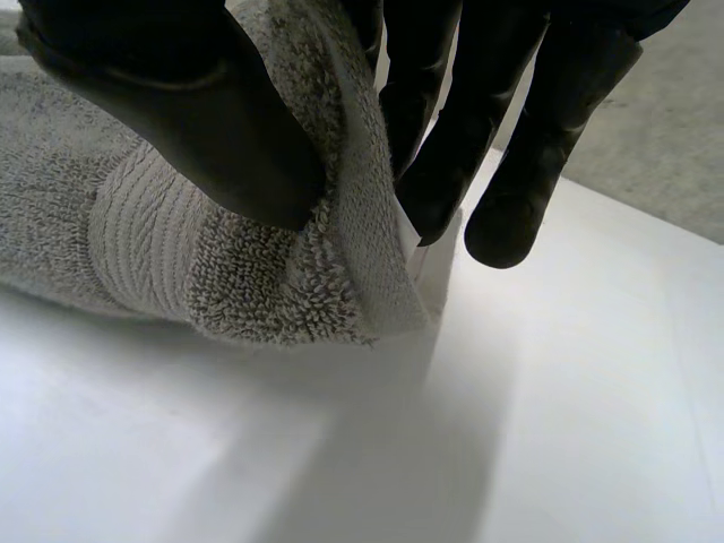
What distance is pixel column 484, row 441 from the camera at?
=> Pixel column 484, row 441 sits about 8.9 in away.
What is the distance between the camera and pixel column 467, row 439?
=> Pixel column 467, row 439 sits about 8.8 in away.
What's the camera's distance to pixel column 568, row 277?
=> Estimated at 14.9 in.
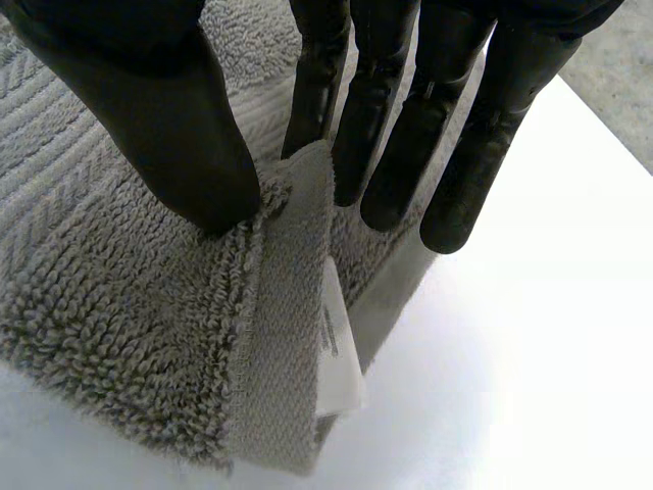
What distance is pixel column 634, row 150 from the camera at?
=> Pixel column 634, row 150 sits about 17.6 in away.
What is the distance between the camera and pixel column 599, row 68?
=> Pixel column 599, row 68 sits about 17.8 in away.
What's the camera's distance to pixel column 620, row 36?
=> Estimated at 17.0 in.
